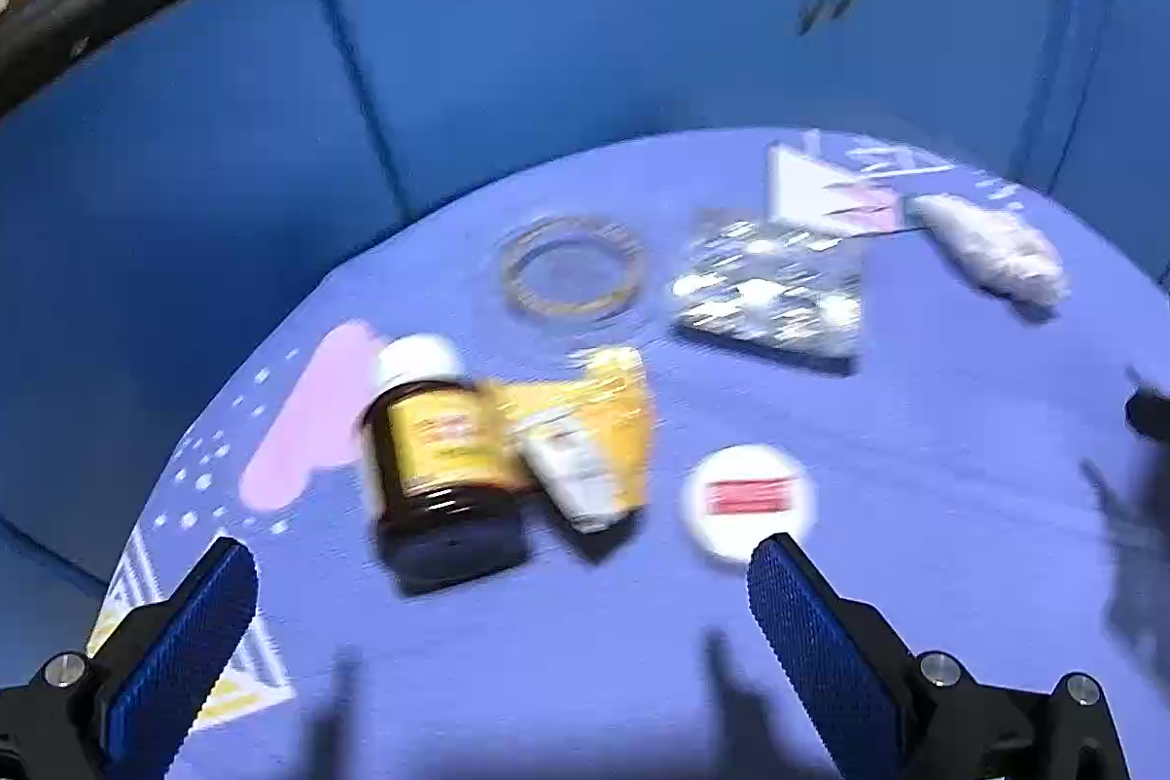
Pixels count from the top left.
A straight line from the yellow label at (445, 430) to the white lid at (424, 356) would be 0.034 meters long.
The real-world width of the yellow label at (445, 430) is close to 0.028 meters.
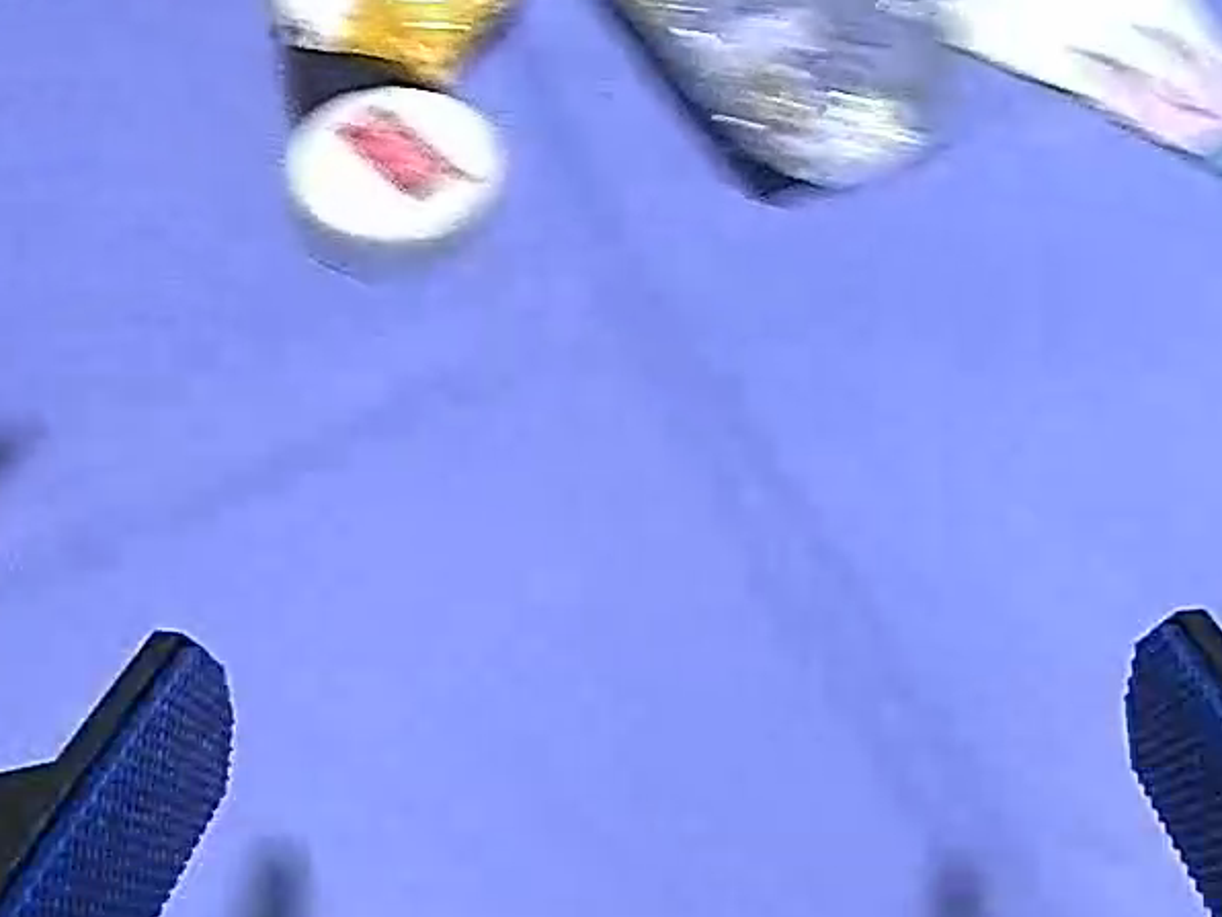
The real-world width of the white cap is close to 0.040 meters.
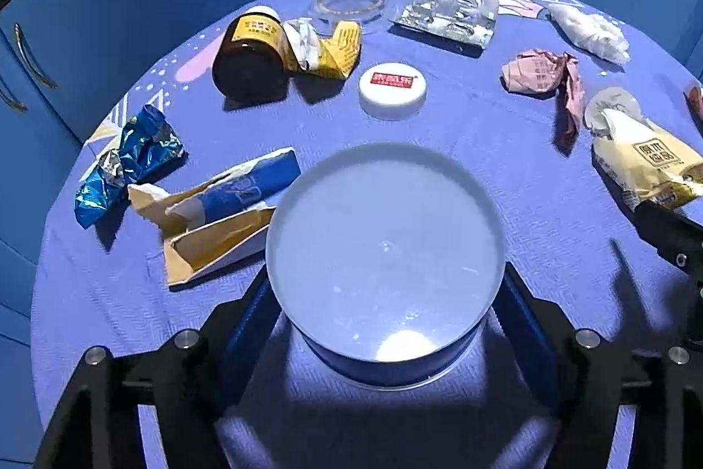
The real-world width of the white lid at (392, 89) is close to 0.038 meters.
